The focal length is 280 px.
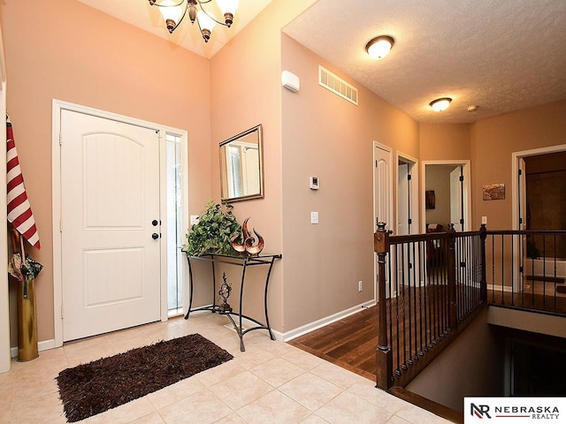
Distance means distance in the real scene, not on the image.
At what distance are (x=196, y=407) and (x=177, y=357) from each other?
708 millimetres

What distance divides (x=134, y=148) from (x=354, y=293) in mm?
3068

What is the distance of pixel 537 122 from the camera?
4387mm

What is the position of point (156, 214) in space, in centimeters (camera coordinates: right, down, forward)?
(-144, 3, 322)

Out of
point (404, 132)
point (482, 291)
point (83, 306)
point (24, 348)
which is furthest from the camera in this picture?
point (404, 132)

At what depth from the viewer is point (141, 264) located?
3104 millimetres

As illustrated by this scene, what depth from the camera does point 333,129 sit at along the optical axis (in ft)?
11.0

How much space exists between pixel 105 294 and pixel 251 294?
1.46 metres

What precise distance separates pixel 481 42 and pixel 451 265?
230cm

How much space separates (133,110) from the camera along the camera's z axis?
3.07 meters

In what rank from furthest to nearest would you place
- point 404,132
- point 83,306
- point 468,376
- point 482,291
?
point 404,132, point 482,291, point 468,376, point 83,306

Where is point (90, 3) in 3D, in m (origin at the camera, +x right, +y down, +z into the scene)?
(-1.90, -2.06, 2.80)

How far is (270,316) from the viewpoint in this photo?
2.84 metres

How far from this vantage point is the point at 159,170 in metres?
3.27

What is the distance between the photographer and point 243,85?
318 centimetres

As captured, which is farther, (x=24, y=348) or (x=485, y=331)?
(x=485, y=331)

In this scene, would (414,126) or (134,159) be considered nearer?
(134,159)

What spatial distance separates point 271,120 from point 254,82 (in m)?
0.56

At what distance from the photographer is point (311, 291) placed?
2.98 metres

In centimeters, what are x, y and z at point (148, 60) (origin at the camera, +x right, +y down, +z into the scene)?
(-151, -170, 318)

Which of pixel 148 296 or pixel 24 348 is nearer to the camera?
pixel 24 348

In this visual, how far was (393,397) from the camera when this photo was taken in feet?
5.87

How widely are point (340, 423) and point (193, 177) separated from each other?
2.91 metres
